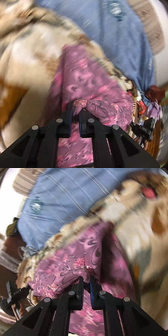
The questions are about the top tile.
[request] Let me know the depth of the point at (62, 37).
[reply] About 21.1 centimeters
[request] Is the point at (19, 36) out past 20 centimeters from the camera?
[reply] Nope
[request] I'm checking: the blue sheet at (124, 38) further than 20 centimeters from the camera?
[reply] Yep
